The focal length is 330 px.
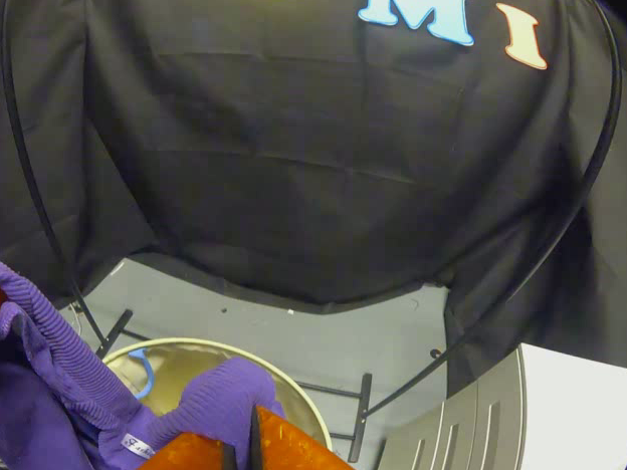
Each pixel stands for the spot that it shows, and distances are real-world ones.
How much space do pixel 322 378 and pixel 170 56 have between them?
1.199 meters

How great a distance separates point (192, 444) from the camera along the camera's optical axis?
9.2 cm

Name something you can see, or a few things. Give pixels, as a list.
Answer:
- white cabinet [552,426]
- garment [39,376]
- round laundry hamper [200,350]

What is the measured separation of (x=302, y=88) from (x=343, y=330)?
3.071 feet

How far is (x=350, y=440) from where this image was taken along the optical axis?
0.787m

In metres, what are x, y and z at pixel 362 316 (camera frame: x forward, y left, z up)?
(1.236, -0.203, -0.361)

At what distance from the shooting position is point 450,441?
0.429 metres

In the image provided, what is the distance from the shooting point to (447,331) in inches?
47.72

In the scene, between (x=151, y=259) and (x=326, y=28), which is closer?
(x=326, y=28)

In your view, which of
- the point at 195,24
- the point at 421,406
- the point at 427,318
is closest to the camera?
the point at 195,24

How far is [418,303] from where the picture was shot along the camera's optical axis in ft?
4.375

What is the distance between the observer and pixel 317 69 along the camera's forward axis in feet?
2.364

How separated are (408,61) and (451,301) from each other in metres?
1.039

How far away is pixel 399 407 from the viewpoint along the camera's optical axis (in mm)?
914

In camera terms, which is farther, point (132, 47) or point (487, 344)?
point (487, 344)

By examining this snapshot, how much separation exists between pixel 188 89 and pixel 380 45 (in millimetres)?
523

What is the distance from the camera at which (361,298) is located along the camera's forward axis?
51.34 inches

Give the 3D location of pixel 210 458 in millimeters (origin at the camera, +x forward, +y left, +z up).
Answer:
(85, 32, -91)
